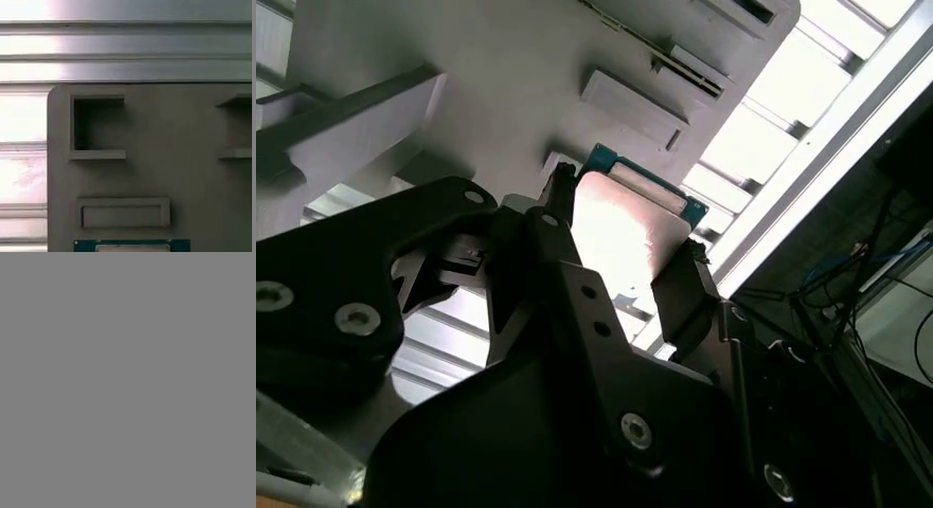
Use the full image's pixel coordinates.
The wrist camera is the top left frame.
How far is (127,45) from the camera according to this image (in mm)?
269

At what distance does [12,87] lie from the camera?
0.264 metres

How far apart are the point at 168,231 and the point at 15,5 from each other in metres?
0.177

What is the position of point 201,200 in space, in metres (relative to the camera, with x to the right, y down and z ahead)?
(0.048, 0.048, 0.258)

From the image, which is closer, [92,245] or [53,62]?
[92,245]

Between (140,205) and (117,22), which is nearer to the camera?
(140,205)

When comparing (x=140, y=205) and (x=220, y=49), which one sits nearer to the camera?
(x=140, y=205)

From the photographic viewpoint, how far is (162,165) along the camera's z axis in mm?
258

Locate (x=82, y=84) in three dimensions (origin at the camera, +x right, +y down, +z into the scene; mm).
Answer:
(-29, -27, 266)

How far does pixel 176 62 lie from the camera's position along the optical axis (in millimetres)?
270

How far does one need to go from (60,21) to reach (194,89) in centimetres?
9.8

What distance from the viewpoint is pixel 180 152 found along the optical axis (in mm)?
259

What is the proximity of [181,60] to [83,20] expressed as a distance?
0.228ft

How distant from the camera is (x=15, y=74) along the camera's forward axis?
0.263 metres

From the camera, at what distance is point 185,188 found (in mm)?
258

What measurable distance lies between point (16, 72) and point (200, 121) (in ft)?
0.406

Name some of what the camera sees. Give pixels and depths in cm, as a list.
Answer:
- grey fixture (241, 196): 26.0 cm

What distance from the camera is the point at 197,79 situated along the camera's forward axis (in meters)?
0.270
